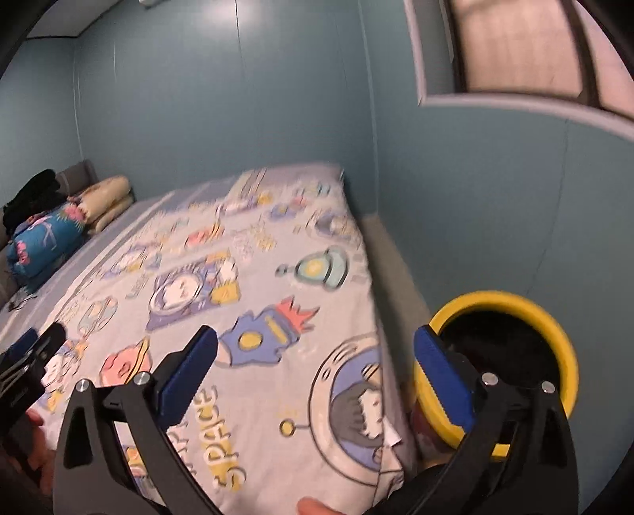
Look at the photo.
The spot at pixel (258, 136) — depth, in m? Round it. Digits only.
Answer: 1.53
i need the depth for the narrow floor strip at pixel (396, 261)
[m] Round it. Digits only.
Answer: 1.35
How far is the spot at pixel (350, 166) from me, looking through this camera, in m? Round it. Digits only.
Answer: 1.66
